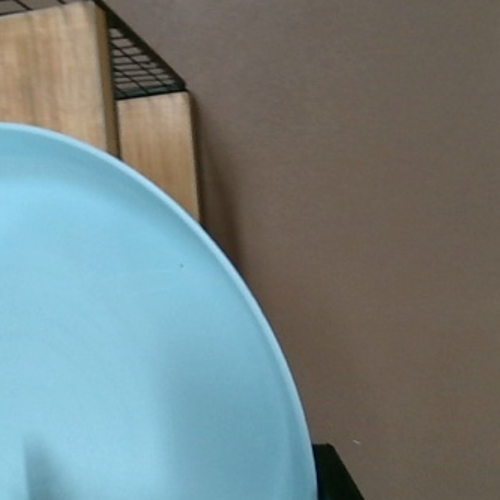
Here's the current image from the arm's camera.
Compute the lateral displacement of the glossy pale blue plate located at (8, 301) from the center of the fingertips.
That's 0.033 meters left.
